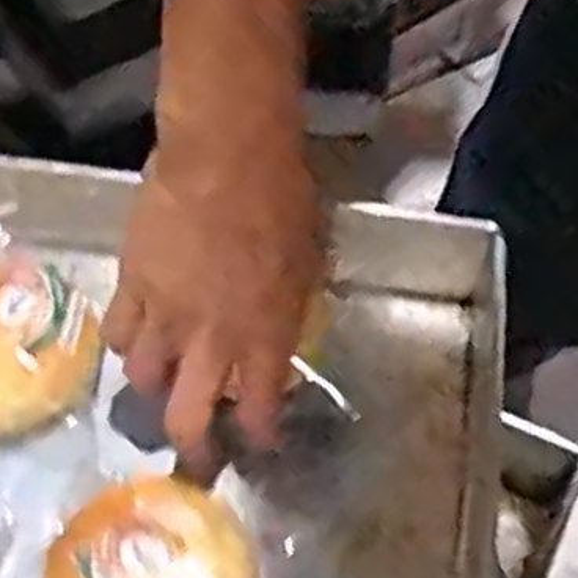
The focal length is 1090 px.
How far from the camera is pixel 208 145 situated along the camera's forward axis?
0.43m

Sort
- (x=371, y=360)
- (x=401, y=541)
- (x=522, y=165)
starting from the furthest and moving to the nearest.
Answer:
1. (x=522, y=165)
2. (x=371, y=360)
3. (x=401, y=541)

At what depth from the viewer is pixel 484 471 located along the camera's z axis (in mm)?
533

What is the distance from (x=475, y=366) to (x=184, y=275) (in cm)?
18.4

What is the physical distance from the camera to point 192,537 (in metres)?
0.46

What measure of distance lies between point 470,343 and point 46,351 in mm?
221

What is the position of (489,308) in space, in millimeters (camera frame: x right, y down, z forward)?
(106, 11, 594)

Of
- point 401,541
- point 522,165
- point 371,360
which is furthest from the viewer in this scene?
point 522,165

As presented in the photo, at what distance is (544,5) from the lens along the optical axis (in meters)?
0.66

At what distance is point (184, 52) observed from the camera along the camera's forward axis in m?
0.42

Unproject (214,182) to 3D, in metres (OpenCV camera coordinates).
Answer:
(-0.030, -0.043, 0.442)

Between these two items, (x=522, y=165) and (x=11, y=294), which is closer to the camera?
(x=11, y=294)

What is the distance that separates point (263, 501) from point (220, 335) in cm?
10.0

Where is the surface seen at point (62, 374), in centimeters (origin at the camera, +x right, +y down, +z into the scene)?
(-11.2, 4.2, 52.9)

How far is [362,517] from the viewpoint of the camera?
522 mm

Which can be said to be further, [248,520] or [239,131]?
[248,520]

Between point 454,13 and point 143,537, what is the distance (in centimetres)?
81.7

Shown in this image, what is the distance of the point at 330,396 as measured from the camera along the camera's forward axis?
558 millimetres

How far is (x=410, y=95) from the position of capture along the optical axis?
1.08 m

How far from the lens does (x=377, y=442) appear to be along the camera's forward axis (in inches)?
21.50

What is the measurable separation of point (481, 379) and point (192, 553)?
0.633ft

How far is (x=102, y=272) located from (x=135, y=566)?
21.3 cm

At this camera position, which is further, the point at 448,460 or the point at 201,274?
the point at 448,460
